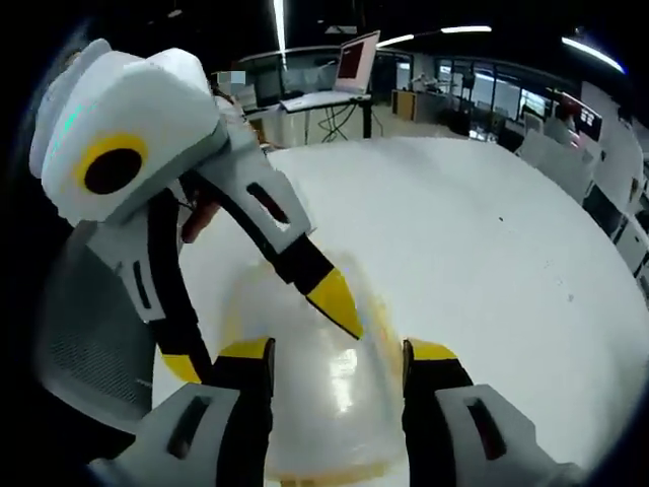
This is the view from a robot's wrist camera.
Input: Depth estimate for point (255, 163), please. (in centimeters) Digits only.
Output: 9.0
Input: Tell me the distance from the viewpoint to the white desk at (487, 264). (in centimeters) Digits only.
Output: 24.9
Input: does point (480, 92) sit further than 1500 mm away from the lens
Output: yes
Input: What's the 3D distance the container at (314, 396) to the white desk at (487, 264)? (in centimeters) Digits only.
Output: 27.6
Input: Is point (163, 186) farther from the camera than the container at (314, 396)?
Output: no
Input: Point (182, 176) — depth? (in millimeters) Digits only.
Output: 84
